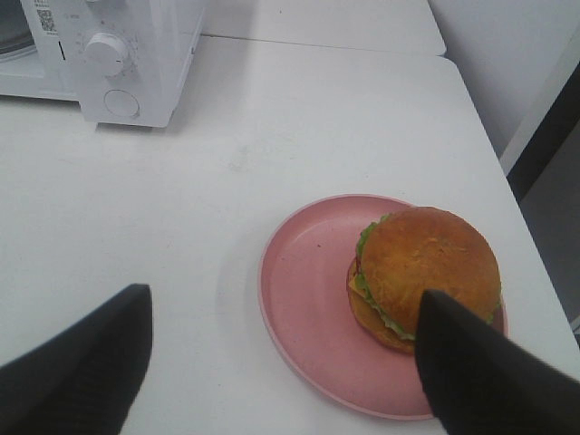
Which is the shorter reach from the fingertips, the microwave at <115, 56> or the burger at <418, 249>? the burger
For the tool to point directly at the pink plate at <314, 331>, does it move up or down in the camera picture? down
need to line the fingers up with the pink plate at <314, 331>, which way, left or right? right
From the tips of the fingers, how far forward along the approach axis is the pink plate at <314, 331>? 20.3 cm
